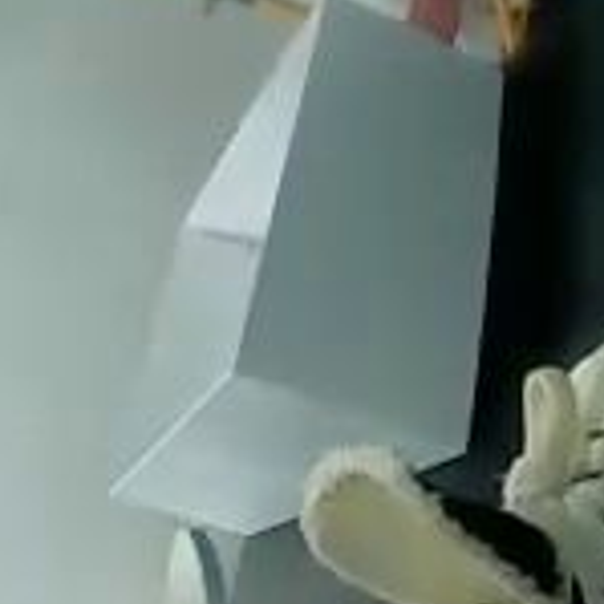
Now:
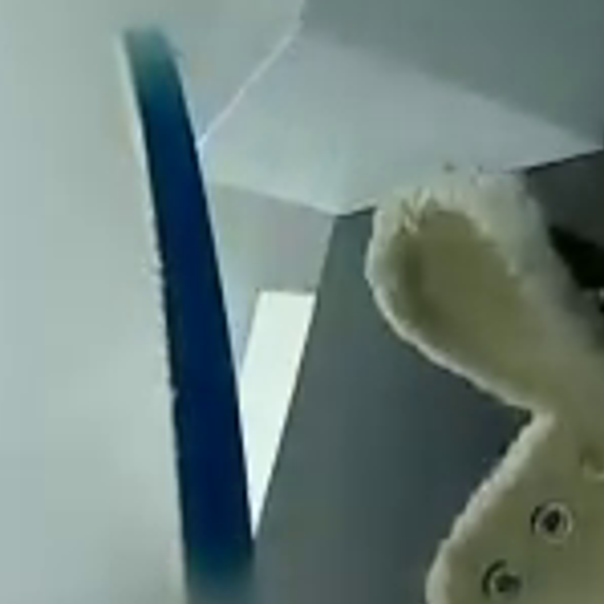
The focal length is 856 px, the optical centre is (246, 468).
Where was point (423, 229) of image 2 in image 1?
[339, 489]
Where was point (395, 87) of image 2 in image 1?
[305, 414]
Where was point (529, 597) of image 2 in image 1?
out of view
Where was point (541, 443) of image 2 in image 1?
out of view
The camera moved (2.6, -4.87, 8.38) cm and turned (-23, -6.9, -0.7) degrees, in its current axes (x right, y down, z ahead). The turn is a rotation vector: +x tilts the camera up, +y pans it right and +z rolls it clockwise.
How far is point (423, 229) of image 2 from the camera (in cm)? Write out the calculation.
Same point in image 1: (339, 489)
Lens distortion: too large to triangulate
Depth by eye ≈ 15.2 cm
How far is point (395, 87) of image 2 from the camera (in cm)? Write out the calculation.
Same point in image 1: (305, 414)
Lens distortion: too large to triangulate
Depth by eye ≈ 32.3 cm
